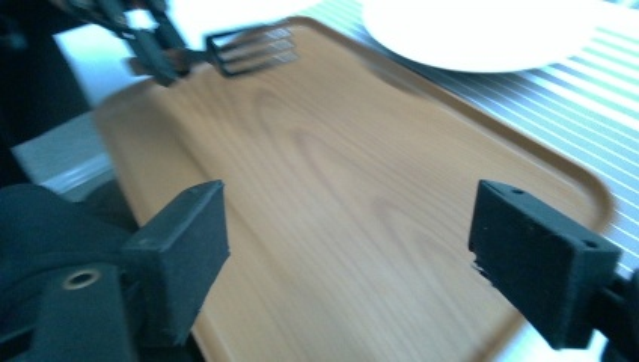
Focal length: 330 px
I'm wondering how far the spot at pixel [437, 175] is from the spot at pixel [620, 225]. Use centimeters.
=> 11.8 cm
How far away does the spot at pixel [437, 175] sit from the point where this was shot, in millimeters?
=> 247 mm
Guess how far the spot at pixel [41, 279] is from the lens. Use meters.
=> 0.184 m
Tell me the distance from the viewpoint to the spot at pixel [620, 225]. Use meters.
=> 0.214 m
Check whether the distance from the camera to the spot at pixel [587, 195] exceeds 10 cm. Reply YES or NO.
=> YES
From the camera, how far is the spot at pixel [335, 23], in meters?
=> 0.407 m
